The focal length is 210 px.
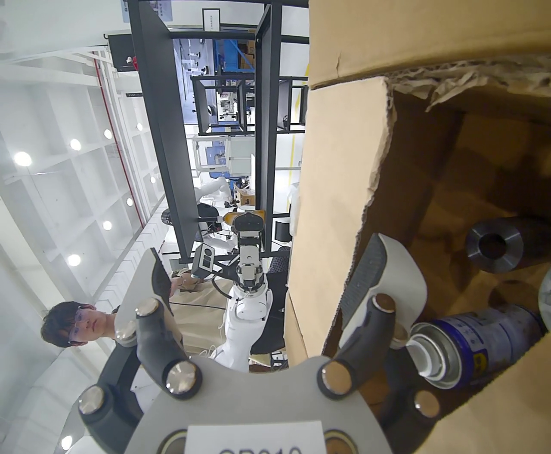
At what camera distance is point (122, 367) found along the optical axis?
7.0 cm

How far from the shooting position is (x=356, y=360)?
0.061m

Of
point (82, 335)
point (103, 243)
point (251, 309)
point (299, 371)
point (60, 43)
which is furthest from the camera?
point (103, 243)

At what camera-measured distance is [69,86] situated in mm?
3430

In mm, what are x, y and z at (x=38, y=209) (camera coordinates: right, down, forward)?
(-3573, -299, 3069)

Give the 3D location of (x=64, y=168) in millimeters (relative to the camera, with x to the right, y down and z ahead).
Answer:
(-3578, -1061, 3523)

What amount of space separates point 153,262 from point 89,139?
17.972 feet

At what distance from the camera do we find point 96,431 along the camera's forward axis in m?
0.054

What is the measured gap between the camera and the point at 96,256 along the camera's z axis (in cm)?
417.9

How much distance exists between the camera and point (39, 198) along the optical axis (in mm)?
3085

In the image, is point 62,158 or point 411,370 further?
point 62,158

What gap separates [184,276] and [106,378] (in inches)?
39.98

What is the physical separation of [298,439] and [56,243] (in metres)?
4.864

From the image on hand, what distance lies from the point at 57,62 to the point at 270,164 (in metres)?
4.936

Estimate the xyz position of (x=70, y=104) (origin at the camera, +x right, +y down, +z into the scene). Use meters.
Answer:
(-3.550, -2.250, 3.508)

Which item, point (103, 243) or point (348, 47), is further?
point (103, 243)

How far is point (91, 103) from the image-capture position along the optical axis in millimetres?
3919

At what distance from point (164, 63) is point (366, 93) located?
29.13 inches

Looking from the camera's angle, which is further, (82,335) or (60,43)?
(60,43)

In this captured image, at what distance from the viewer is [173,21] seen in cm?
238.0

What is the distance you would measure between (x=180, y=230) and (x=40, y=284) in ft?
13.633

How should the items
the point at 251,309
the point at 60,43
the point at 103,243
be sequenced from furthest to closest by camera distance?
1. the point at 103,243
2. the point at 60,43
3. the point at 251,309

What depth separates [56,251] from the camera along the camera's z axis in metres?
3.364
